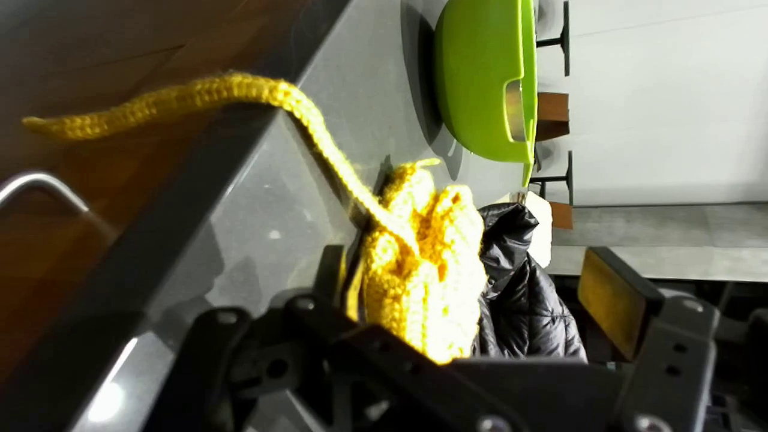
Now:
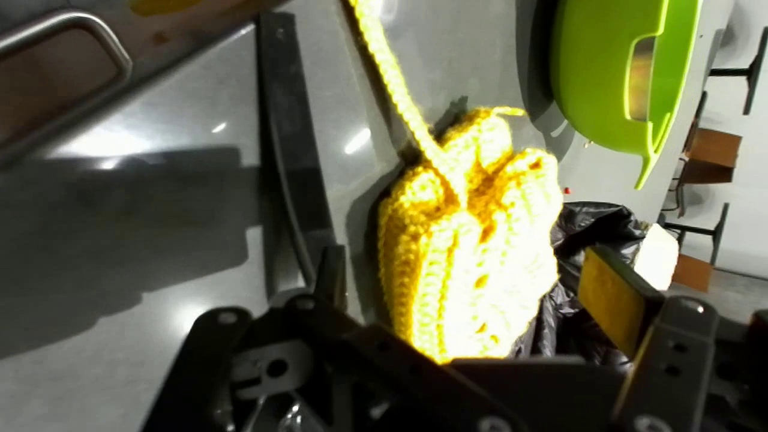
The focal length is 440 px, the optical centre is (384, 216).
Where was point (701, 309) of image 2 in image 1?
on the gripper
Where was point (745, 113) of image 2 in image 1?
[566, 74]
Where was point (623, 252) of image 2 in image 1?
[524, 238]
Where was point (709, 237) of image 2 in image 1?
[564, 183]
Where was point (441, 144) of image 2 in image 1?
[387, 207]
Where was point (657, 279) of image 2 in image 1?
[544, 242]
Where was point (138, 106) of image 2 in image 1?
[180, 280]
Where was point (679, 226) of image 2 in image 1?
[539, 178]
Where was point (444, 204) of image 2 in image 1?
[401, 256]
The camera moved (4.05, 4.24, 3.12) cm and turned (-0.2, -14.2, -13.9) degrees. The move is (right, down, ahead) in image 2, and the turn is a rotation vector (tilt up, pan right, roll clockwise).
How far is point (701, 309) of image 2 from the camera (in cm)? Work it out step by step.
Same point in image 1: it moves with the camera, so can't triangulate
Estimated depth ≈ 11.3 cm
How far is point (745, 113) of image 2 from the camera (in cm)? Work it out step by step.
Same point in image 1: (566, 74)
Lens distortion: small
Corrected for the turn = (566, 74) rotated by (0.2, 14.2, 13.9) degrees = (747, 119)
Parallax in y = 119 - 113 = 6 px, too small to triangulate
Estimated depth ≈ 335.5 cm
